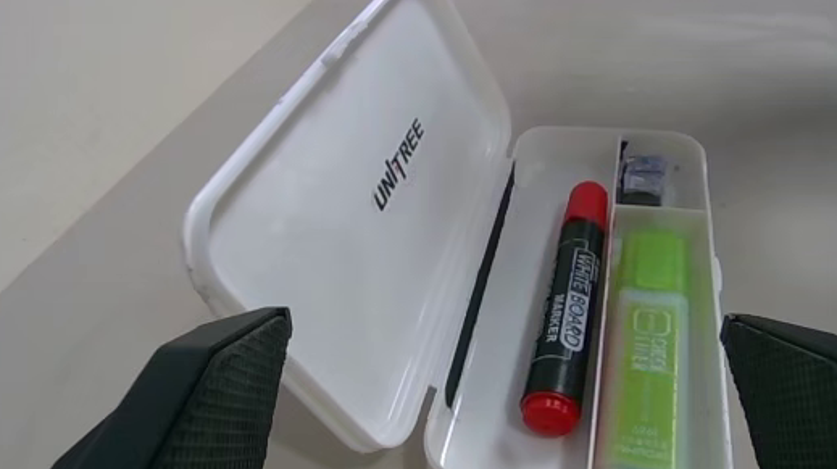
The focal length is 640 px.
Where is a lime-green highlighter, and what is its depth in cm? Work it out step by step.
Pixel: (644, 419)
Endpoints: (607, 366), (686, 370)
Size in the image = √((686 − 607)² + (370 − 366)²) = 79 px
Physical size ≈ 2.5 cm
Depth = focal length × physical size ÷ size in the image = 640 × 2.5 ÷ 79 = 20.3 cm
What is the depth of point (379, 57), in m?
0.226
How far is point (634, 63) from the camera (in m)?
0.385
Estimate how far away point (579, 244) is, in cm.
24.3
